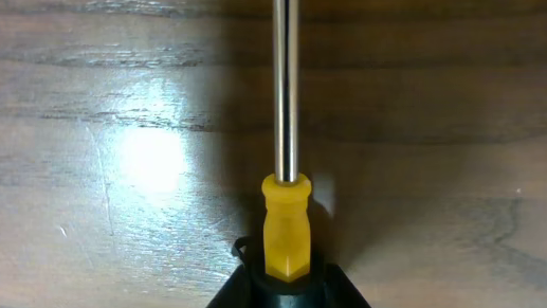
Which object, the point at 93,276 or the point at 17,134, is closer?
the point at 17,134

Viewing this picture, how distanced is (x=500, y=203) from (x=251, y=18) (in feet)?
0.25

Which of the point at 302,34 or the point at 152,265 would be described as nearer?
the point at 302,34

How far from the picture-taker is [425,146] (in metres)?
0.08

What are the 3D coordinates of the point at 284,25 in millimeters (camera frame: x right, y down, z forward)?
(2, -24, 66)

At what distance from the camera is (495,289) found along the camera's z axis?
0.10 metres

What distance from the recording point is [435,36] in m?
0.07

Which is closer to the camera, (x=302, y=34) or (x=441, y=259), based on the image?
(x=302, y=34)

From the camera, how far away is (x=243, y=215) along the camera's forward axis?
8.7cm

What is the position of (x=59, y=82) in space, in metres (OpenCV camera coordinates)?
(-0.044, -0.015, 0.072)

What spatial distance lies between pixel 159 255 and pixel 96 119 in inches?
1.60

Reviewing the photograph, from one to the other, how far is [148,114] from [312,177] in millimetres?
39

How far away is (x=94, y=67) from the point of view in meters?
0.07

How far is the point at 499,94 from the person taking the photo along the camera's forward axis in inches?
2.81

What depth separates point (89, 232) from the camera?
0.09 m

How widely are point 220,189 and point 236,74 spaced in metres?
0.03

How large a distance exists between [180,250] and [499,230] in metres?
0.09

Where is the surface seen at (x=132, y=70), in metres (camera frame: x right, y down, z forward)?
(-0.028, -0.017, 0.071)

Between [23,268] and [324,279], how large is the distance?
0.08 meters

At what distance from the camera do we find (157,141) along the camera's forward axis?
3.09 inches

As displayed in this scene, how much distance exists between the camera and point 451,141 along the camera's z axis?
0.08 m
